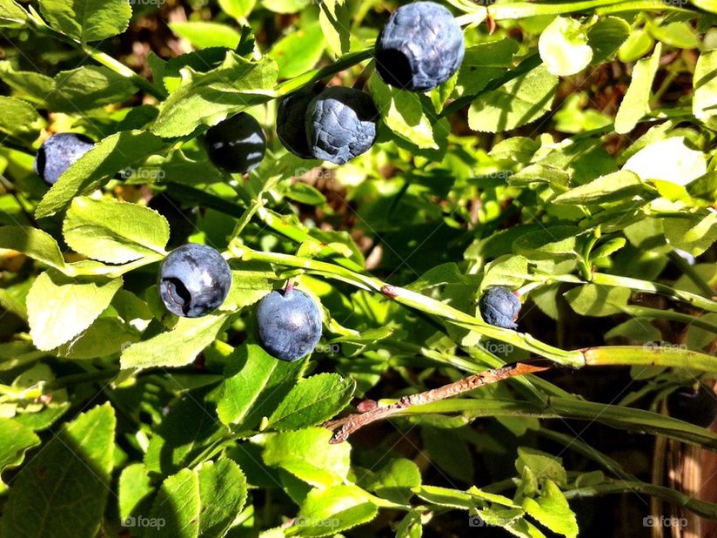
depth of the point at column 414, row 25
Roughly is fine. Approximately 10 centimetres.
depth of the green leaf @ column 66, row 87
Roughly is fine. Approximately 13 centimetres.
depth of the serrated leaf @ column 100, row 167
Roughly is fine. Approximately 12 centimetres.
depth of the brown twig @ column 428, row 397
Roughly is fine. Approximately 13 centimetres.
